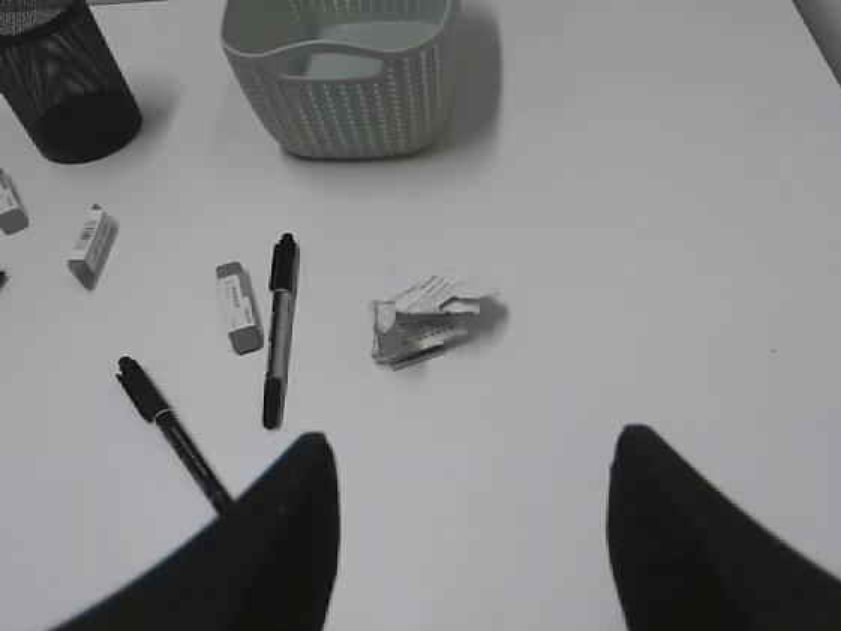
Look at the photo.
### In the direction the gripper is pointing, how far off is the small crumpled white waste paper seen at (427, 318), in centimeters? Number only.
27.7

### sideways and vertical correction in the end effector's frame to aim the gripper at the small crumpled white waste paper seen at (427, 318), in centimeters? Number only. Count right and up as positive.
(-2.2, -9.0)

